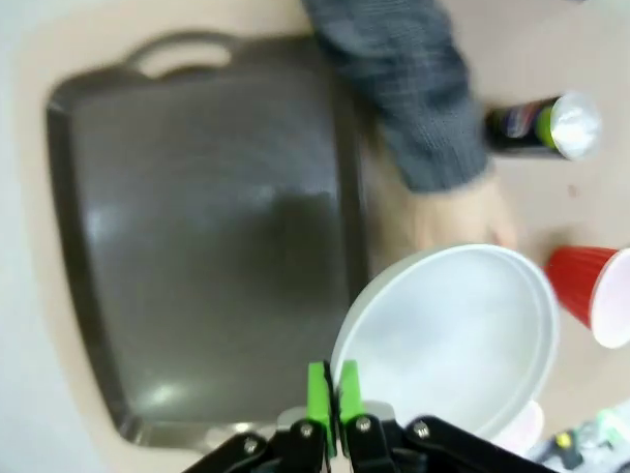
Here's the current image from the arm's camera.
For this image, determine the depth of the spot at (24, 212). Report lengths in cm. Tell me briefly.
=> The spot at (24, 212) is at a depth of 30.7 cm.
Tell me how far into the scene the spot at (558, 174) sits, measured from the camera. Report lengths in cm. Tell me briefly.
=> The camera sees the spot at (558, 174) at a depth of 34.8 cm.
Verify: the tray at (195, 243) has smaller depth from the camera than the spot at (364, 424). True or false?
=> False.
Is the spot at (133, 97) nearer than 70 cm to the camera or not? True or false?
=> True.
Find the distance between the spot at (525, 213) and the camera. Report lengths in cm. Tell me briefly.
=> Relative to the camera, the spot at (525, 213) sits at a depth of 35.3 cm.
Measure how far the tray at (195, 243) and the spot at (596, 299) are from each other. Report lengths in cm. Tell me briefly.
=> The real-world distance between the tray at (195, 243) and the spot at (596, 299) is approximately 36.6 cm.
